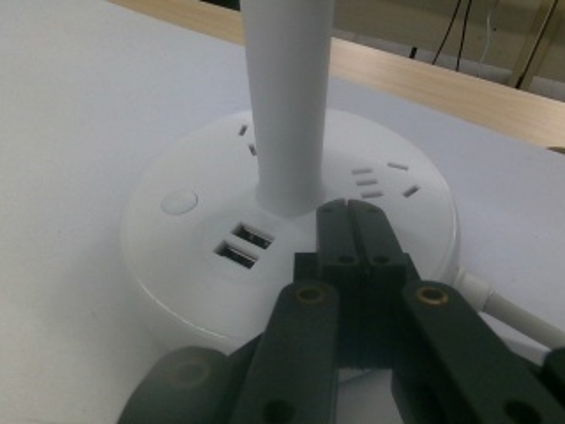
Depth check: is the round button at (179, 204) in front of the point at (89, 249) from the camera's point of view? Yes.
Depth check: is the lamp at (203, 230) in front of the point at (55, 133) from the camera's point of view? Yes.
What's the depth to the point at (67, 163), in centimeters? 19.5 centimeters.
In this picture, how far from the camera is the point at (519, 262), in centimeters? 14.4 centimeters.
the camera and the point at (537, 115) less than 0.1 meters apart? No.
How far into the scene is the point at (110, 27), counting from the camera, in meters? 0.313 meters.
